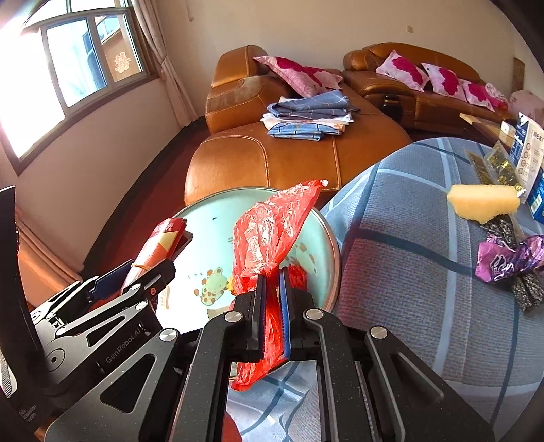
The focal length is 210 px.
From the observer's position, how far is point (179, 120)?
2.121 m

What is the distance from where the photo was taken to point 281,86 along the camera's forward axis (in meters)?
1.064

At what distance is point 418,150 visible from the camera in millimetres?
234

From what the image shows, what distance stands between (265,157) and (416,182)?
2.063ft

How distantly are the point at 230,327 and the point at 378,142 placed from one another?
829mm

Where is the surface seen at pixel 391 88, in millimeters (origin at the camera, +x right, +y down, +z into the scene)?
(951, -1052, 1178)

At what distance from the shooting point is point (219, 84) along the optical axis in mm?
1040

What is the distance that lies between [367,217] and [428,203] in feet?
0.257

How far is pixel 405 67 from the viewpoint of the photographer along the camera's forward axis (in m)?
1.235

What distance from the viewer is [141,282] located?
0.123 metres

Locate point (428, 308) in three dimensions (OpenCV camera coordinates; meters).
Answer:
(0.115, 0.061, 0.110)

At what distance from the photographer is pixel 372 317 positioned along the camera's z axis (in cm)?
12.0

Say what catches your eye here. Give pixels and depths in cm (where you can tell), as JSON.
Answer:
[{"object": "blue checked cloth", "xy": [408, 271], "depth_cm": 13.3}, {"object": "crumpled red plastic bag", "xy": [269, 224], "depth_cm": 14.4}, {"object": "purple wrapper", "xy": [506, 261]}, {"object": "blue-white box", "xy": [530, 153]}]

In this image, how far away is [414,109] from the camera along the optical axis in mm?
1227

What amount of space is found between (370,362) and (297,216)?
0.101m

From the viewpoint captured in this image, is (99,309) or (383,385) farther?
(99,309)

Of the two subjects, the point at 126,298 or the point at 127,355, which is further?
the point at 126,298
